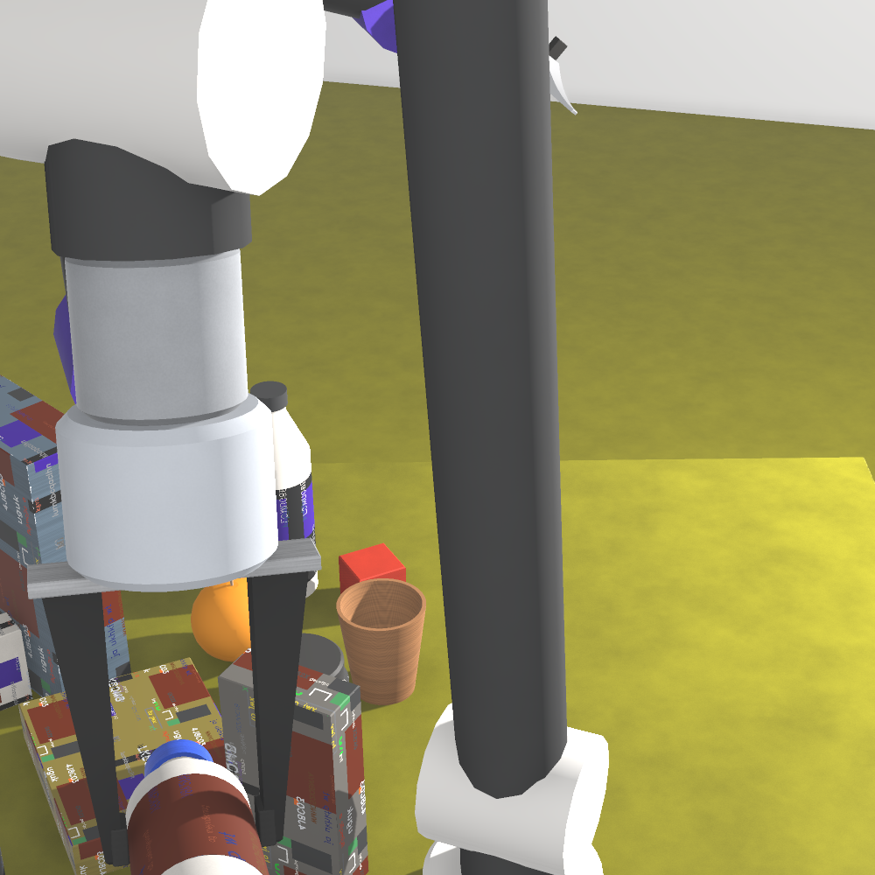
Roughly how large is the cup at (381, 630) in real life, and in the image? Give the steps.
Real span ≈ 9.9 cm
Edge pixels: (381, 578), (381, 704)
Span in the image = 704 − 578 = 126 px
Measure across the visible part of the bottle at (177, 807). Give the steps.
Real span ≈ 5.0 cm
Edge pixels: (127, 807), (249, 807)
Span in the image = 249 − 127 = 122 px
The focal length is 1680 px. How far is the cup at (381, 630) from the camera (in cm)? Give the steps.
Distance from the camera = focal length × real span / span in the image = 1680 × 9.9 / 126 = 132.0 cm
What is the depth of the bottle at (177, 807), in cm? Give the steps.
Distance from the camera = focal length × real span / span in the image = 1680 × 5.0 / 122 = 68.9 cm
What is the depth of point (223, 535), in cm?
59.6
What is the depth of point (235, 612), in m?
1.34
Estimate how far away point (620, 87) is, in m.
4.43
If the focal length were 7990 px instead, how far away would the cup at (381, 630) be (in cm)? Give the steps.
Distance from the camera = focal length × real span / span in the image = 7990 × 9.9 / 126 = 627.8 cm
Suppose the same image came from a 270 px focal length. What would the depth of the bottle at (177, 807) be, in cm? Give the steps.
Distance from the camera = focal length × real span / span in the image = 270 × 5.0 / 122 = 11.1 cm
